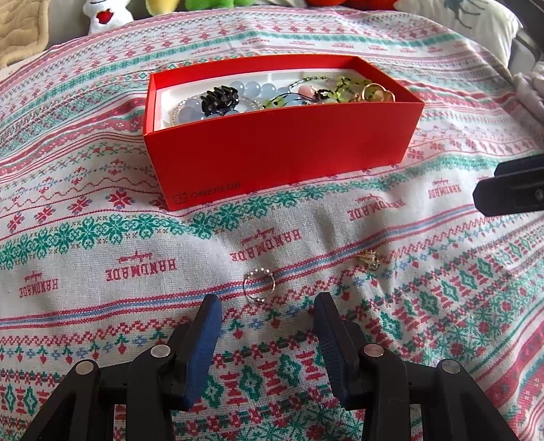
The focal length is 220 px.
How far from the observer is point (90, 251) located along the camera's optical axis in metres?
0.119

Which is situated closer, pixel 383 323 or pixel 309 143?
pixel 383 323

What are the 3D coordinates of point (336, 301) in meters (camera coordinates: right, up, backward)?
(0.032, -0.041, -0.125)

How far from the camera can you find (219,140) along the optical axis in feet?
0.424

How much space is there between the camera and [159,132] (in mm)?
113

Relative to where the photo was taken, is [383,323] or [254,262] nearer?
[383,323]

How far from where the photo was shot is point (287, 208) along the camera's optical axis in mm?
152

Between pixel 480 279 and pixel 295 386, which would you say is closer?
pixel 295 386

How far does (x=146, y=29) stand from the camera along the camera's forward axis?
0.315 meters

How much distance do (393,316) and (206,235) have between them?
112 millimetres

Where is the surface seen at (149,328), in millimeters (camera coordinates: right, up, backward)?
(-58, -50, -107)

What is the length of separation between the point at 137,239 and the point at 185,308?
4.6 centimetres

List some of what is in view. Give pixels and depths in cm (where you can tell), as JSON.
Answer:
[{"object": "small silver ring", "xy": [258, 285]}, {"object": "red box", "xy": [281, 156], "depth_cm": 15.2}, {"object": "gold trinket", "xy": [369, 259], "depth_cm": 13.7}, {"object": "patterned bedspread", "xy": [91, 267], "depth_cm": 11.7}]

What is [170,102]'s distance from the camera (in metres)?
0.165

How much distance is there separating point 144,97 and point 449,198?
11.07 inches

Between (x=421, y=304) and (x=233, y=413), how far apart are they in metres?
0.111

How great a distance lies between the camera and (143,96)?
0.702 ft

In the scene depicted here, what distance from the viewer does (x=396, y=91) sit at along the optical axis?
170mm
